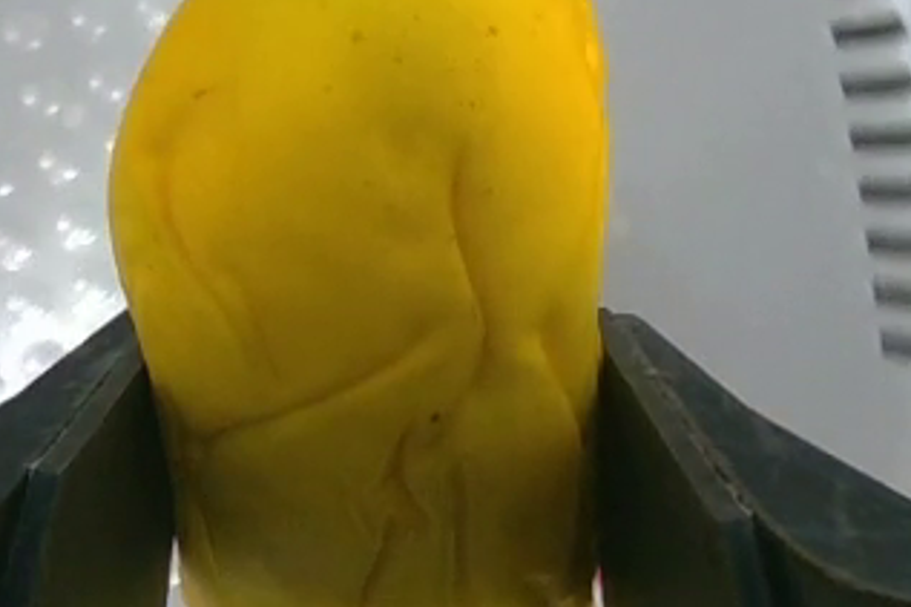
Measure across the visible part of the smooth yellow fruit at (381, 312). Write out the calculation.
Real size ≈ 4.5 cm
Opposite edges: (129, 304), (595, 319)
Size in pixels = sqrt((595 - 129)^2 + (319 - 304)^2) = 466 px
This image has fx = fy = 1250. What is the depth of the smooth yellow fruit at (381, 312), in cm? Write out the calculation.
Depth = focal length * real size / size in pixels = 1250 * 4.5 / 466 = 12.1 cm
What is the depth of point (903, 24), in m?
0.26
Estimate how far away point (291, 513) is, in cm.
12.3
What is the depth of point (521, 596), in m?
0.13
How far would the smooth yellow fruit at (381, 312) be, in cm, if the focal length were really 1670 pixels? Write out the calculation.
Depth = focal length * real size / size in pixels = 1670 * 4.5 / 466 = 16.1 cm
